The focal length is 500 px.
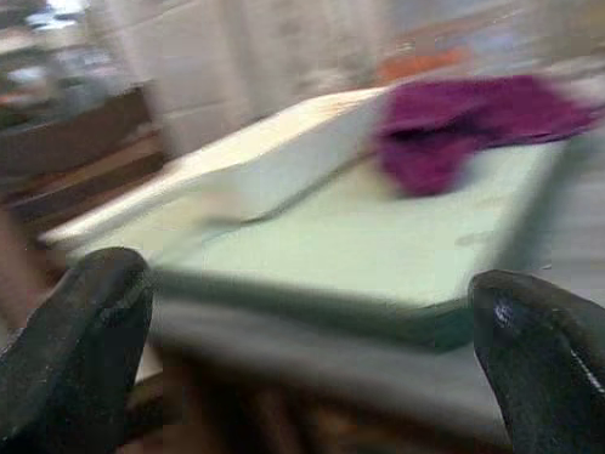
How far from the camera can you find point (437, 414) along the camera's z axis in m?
0.213

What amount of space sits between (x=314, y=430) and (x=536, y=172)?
26.30 inches

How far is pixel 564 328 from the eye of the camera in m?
0.073

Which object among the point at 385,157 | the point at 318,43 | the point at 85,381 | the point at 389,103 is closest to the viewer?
the point at 85,381

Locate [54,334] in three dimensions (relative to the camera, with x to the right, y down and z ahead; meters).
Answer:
(-0.034, 0.015, 0.066)

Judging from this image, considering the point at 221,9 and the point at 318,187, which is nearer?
the point at 318,187

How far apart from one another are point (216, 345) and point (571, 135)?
1.010 feet

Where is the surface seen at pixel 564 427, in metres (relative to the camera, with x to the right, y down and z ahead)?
(0.038, 0.029, 0.071)

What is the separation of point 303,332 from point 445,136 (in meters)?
0.189

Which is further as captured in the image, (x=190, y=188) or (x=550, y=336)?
(x=190, y=188)

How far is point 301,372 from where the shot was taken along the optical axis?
0.263 metres

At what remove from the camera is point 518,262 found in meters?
0.283

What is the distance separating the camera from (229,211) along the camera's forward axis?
0.390 m

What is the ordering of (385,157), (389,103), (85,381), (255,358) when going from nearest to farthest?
(85,381), (255,358), (385,157), (389,103)

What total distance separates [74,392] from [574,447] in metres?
0.069

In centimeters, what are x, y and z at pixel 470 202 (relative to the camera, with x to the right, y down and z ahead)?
(11.3, -1.6, 33.7)

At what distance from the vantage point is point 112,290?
78 mm

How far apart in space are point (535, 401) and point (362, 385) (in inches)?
6.65

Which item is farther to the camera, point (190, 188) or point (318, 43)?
point (318, 43)

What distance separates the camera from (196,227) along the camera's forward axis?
410mm

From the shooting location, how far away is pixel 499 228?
0.958 feet

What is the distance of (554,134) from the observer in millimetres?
388

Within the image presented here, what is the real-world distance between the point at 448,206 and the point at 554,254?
7.3 centimetres
